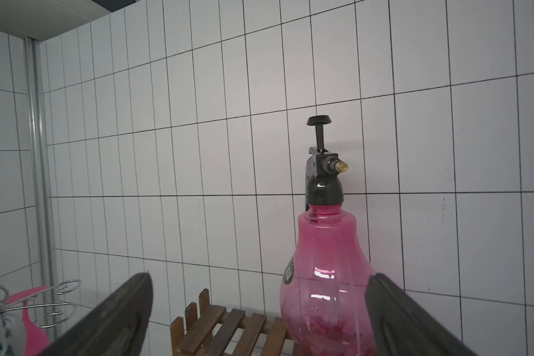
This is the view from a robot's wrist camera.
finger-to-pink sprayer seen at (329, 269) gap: 22.8 centimetres
